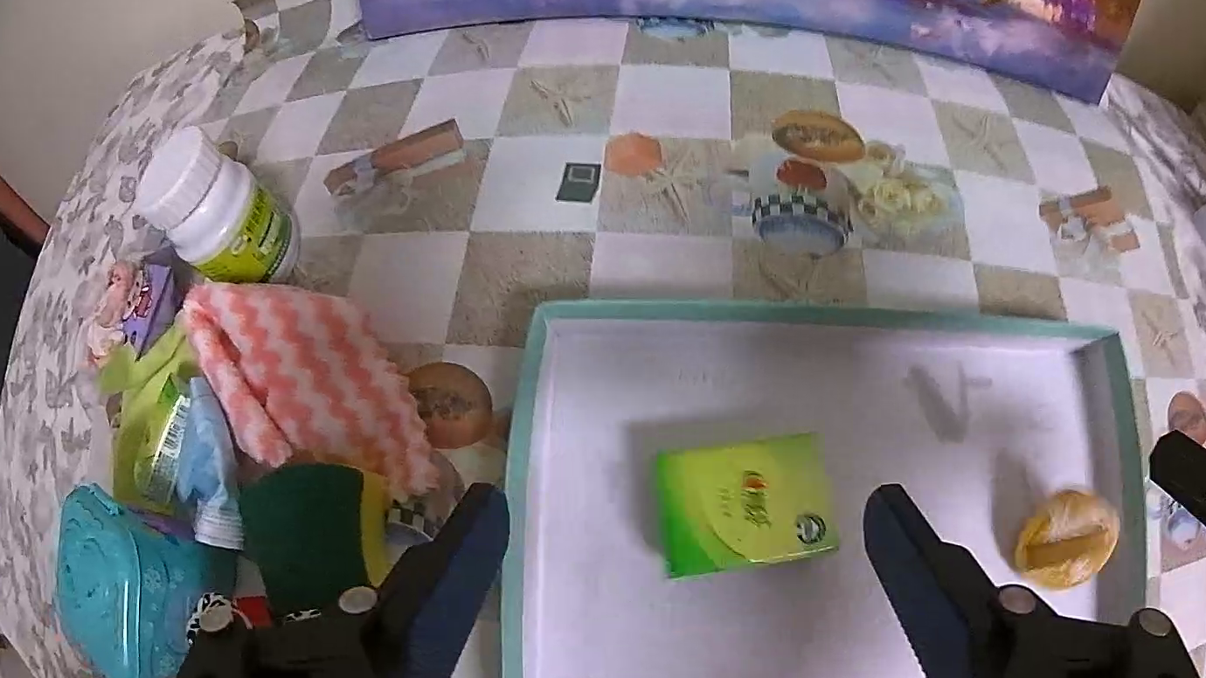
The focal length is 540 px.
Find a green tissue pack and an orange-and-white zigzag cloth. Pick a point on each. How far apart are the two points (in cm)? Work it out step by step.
Green tissue pack: at (745, 503), depth ≈ 19.0 cm
Orange-and-white zigzag cloth: at (299, 373), depth ≈ 18.1 cm
Gap across the image ≈ 18.8 cm
Depth gap = 19.0 - 18.1 = 0.9 cm
Straight-line distance = sqrt(gap across the image^2 + depth gap^2) = sqrt(18.8^2 + 0.9^2) = 18.8 cm
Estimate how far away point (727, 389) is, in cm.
23.0
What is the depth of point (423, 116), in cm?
28.4
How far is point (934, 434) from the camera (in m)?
0.23
